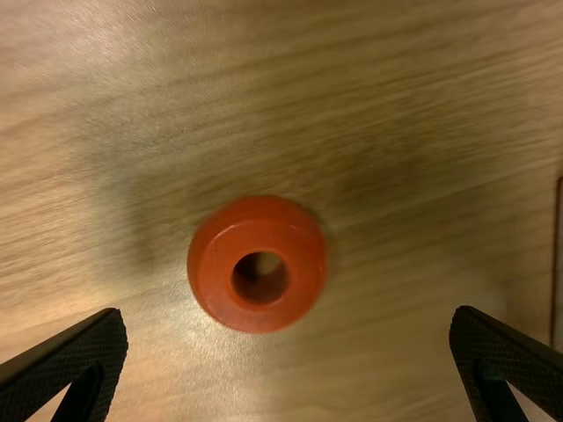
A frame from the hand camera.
camera to the spot at pixel (522,126) distance pls
Answer in cm.
The camera depth at the spot at pixel (522,126) is 12 centimeters.
camera to the spot at pixel (401,207) distance pls
Answer in cm.
The camera depth at the spot at pixel (401,207) is 12 centimeters.
camera to the spot at pixel (426,240) distance pls
Answer in cm.
The camera depth at the spot at pixel (426,240) is 12 centimeters.
